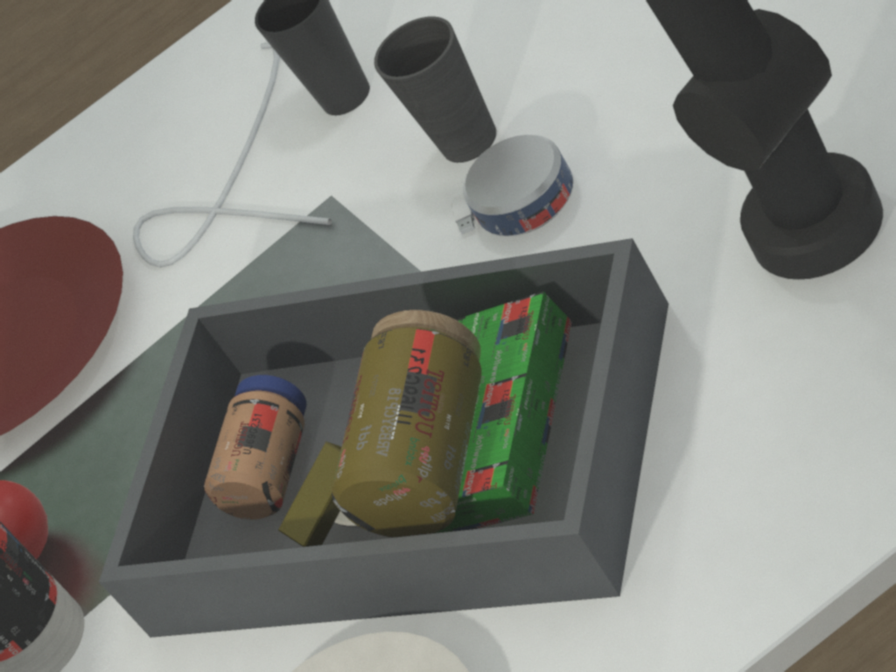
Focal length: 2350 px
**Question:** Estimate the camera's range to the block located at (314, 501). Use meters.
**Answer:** 1.70

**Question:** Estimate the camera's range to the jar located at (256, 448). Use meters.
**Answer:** 1.75

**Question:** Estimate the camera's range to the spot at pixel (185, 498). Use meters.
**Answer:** 1.80

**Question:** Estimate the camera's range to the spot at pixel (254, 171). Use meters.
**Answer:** 2.07

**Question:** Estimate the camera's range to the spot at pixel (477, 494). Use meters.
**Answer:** 1.63

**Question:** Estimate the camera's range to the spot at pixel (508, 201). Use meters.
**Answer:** 1.85

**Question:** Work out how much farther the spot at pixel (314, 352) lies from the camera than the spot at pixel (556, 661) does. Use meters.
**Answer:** 0.28

